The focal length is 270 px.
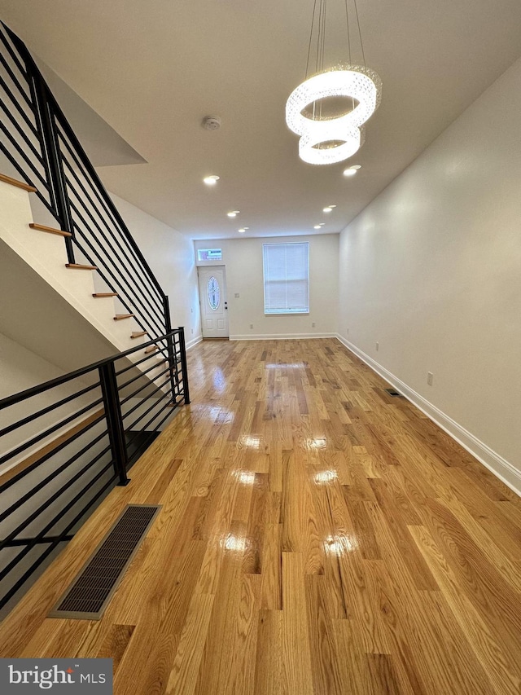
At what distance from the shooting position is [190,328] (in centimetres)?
680

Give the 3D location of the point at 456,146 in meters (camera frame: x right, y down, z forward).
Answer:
(1.68, -1.73, 2.29)

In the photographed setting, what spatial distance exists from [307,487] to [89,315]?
1.99m

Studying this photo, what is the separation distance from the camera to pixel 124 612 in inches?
44.8

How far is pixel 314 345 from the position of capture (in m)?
6.69

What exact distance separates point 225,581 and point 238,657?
28cm

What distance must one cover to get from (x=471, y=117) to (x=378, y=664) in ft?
11.1

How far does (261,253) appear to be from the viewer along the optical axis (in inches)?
284

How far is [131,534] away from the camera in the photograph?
4.96 ft

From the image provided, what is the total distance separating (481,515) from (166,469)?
2109 millimetres

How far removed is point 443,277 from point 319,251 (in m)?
4.95

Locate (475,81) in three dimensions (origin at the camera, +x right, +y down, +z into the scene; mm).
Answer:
(1517, -1870, 1877)

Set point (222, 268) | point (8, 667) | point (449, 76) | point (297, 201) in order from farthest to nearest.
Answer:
point (222, 268)
point (297, 201)
point (449, 76)
point (8, 667)

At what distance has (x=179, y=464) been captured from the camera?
215cm

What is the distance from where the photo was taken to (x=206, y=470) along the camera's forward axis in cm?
205

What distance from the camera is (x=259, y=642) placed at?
1.03 m

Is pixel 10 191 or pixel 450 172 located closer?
pixel 10 191

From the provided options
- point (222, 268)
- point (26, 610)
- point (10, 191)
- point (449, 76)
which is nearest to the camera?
point (26, 610)

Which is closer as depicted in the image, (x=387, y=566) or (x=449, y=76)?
(x=387, y=566)

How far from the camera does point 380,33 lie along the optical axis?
152cm

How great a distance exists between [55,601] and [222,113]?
3.19m

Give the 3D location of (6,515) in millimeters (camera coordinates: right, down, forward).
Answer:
(-1027, 677, 1075)

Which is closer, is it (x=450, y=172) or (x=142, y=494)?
(x=142, y=494)
